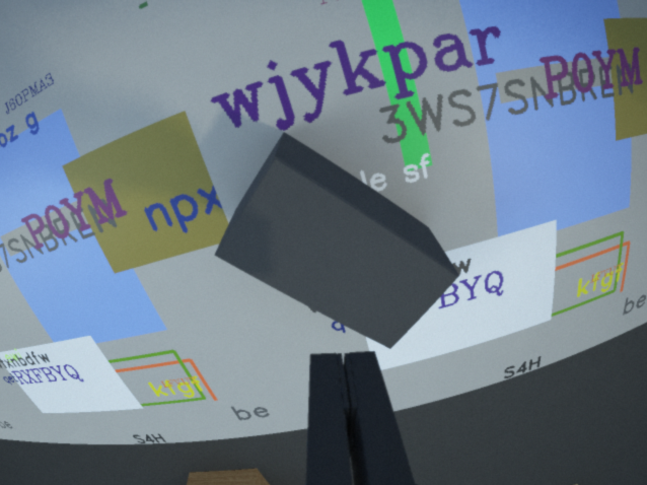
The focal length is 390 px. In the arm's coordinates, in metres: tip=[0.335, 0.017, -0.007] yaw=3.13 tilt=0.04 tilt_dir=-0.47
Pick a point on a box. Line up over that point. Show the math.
Box: pixel (336, 245)
Going straight down, the gripper lands at: (332, 277)
Offset right in the picture ≈ 0.001 m
Offset up in the picture ≈ 0.014 m
Picture right, in the arm's axes = (cos(yaw), sin(yaw)) = (cos(3.13), sin(3.13)) = (-1.000, 0.012)
Picture up, in the arm's axes = (-sin(yaw), cos(yaw)) = (-0.012, -1.000)
Move = offset right × picture right + offset up × picture up = 0.001 × (-1.000, 0.012) + 0.014 × (-0.012, -1.000) = (-0.001, -0.014) m
New position = tip + move = (0.335, 0.017) + (-0.001, -0.014) = (0.334, 0.003) m
Distance to move = √((-0.001)² + (-0.014)²) = 0.014 m
Lined up before the move (within 0.02 m)? 0.014 < 0.02, so yes
